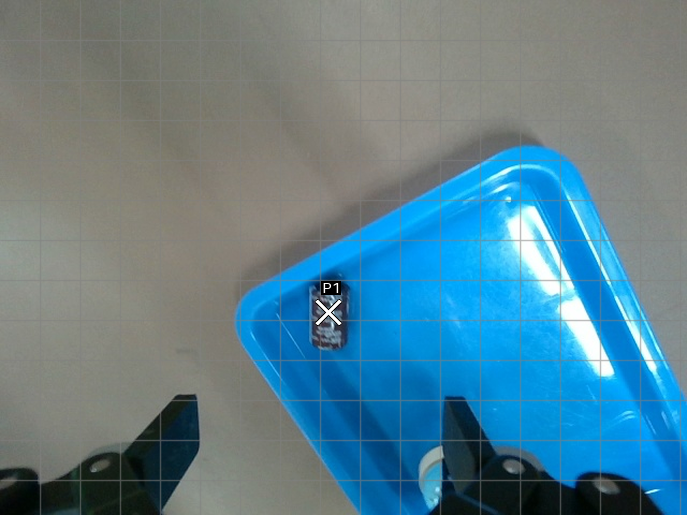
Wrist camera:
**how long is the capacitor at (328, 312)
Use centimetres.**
5.4

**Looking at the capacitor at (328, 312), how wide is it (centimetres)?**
2.8

